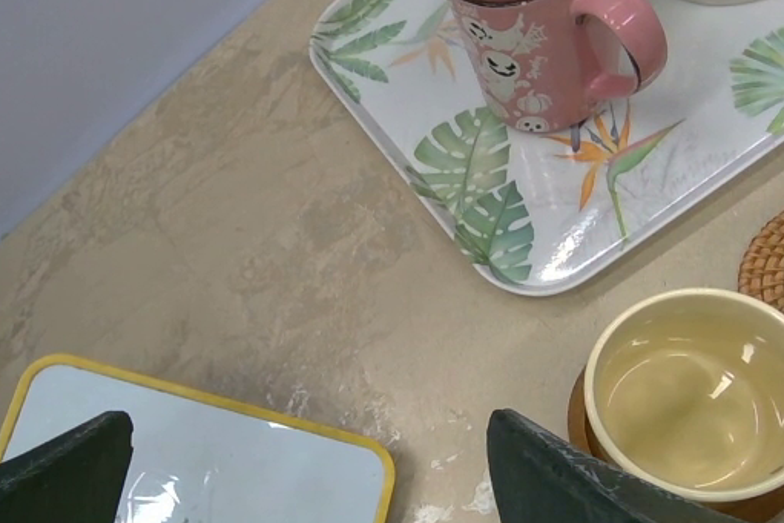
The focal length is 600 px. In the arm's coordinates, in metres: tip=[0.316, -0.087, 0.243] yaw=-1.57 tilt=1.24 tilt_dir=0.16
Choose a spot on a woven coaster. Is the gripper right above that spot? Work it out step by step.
Woven coaster: pixel (764, 261)
Going straight down, the gripper lands at: (488, 497)
Gap right in the picture ≈ 0.157 m
Gap up in the picture ≈ 0.112 m
Picture right, in the arm's axes = (cos(yaw), sin(yaw)) = (cos(-1.57), sin(-1.57)) = (0.001, -1.000)
Picture up, in the arm's axes = (-sin(yaw), cos(yaw)) = (1.000, 0.001)
Move = gap right × picture right + gap up × picture up = 0.157 × (0.001, -1.000) + 0.112 × (1.000, 0.001) = (0.112, -0.157) m
Target = tip + move = (0.316, -0.087) + (0.112, -0.157) = (0.428, -0.244) m
Length of the move = √(0.112² + (-0.157)²) = 0.193 m
Lined up (within 0.02 m)? 0.193 ≥ 0.02, so no
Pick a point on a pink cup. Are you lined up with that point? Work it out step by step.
Pink cup: pixel (550, 19)
Going straight down, the gripper lands at: (488, 497)
Gap right in the picture ≈ 0.073 m
Gap up in the picture ≈ 0.208 m
Picture right, in the arm's axes = (cos(yaw), sin(yaw)) = (cos(-1.57), sin(-1.57)) = (0.001, -1.000)
Picture up, in the arm's axes = (-sin(yaw), cos(yaw)) = (1.000, 0.001)
Move = gap right × picture right + gap up × picture up = 0.073 × (0.001, -1.000) + 0.208 × (1.000, 0.001) = (0.208, -0.073) m
Target = tip + move = (0.316, -0.087) + (0.208, -0.073) = (0.524, -0.160) m
Length of the move = √(0.208² + (-0.073)²) = 0.220 m
Lined up (within 0.02 m)? 0.220 ≥ 0.02, so no
